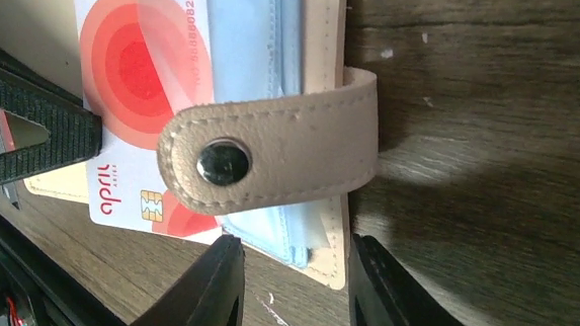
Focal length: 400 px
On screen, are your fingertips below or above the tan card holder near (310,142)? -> below
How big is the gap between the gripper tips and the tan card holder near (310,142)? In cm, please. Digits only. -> 3.6
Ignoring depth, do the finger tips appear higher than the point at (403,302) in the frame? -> yes
